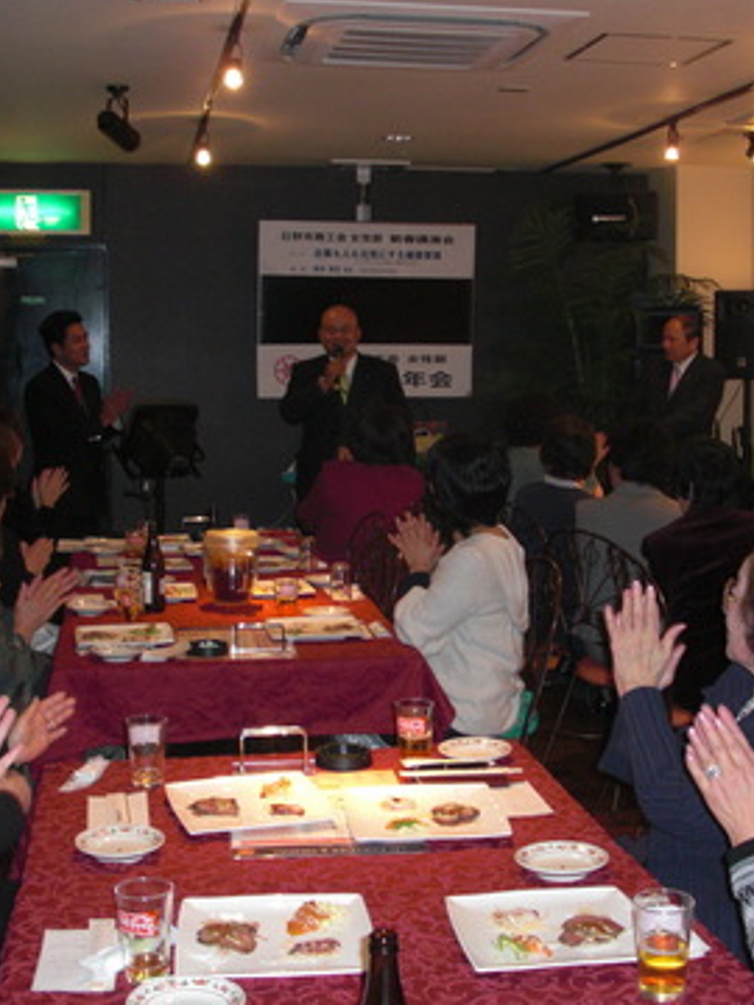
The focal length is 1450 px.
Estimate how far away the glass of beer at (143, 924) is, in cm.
189.5
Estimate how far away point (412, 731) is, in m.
2.89
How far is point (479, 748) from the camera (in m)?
2.96
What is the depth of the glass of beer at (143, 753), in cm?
270.9
